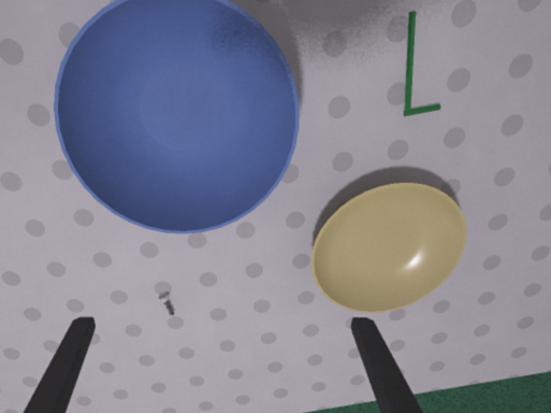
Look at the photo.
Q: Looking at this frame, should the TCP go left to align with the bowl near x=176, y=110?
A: yes
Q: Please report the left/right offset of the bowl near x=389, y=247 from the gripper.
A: 183 mm to the right
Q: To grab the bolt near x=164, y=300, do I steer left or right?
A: left
